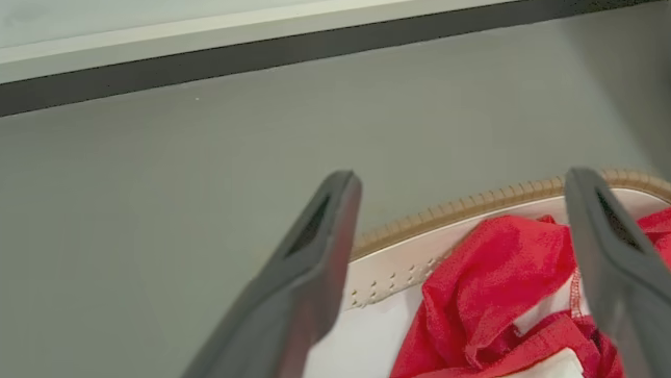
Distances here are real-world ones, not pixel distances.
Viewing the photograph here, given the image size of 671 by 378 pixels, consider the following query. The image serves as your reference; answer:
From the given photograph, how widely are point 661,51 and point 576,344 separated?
18.25 inches

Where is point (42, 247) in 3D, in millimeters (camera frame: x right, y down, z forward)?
(-218, 43, 442)

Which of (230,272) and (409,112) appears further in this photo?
(409,112)

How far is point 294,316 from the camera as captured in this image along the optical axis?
7.9 centimetres

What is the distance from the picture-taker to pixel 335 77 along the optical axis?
20.53 inches

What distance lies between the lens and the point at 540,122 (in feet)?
1.612

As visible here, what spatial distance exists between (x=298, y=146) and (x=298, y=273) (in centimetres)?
40.3

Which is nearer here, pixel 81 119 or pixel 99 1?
pixel 99 1

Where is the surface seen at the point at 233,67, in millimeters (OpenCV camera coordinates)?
(-95, -118, 514)

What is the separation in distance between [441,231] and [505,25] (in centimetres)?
35.7

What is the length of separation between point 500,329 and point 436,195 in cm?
19.7

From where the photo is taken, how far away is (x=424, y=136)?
0.484m

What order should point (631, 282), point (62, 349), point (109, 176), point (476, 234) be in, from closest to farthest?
point (631, 282), point (476, 234), point (62, 349), point (109, 176)

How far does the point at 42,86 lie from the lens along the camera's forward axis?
0.486 m

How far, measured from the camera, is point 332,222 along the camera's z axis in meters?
0.093

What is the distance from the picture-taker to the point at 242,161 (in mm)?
474

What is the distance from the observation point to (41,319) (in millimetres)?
415

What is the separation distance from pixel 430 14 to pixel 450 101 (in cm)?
9.7

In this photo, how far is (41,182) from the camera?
46.8 centimetres

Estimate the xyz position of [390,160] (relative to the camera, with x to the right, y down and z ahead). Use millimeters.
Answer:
(52, -26, 472)

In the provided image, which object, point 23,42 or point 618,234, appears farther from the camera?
point 23,42

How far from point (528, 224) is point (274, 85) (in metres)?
0.313

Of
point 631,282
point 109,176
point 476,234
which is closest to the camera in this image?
point 631,282
